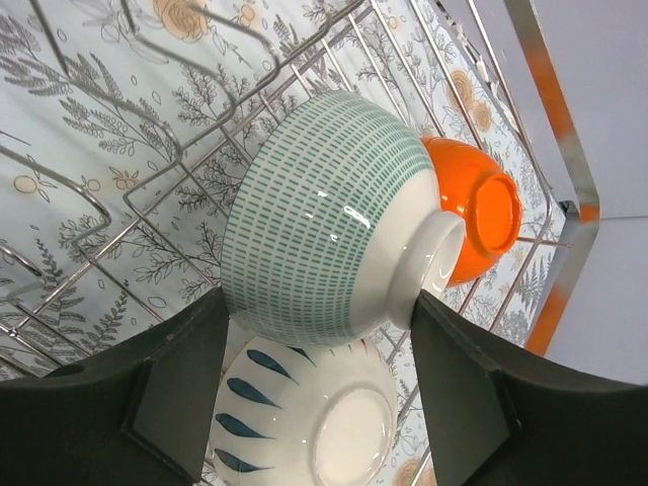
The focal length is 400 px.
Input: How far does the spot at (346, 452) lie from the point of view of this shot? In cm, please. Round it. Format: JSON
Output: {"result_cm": 20}
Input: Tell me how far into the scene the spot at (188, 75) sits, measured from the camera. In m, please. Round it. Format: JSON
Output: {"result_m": 0.22}
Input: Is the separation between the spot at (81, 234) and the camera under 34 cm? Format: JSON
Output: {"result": true}
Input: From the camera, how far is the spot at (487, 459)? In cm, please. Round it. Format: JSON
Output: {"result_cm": 8}
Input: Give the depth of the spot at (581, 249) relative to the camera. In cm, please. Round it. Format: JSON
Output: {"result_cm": 29}
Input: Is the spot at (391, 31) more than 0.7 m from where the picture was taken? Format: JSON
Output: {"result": false}
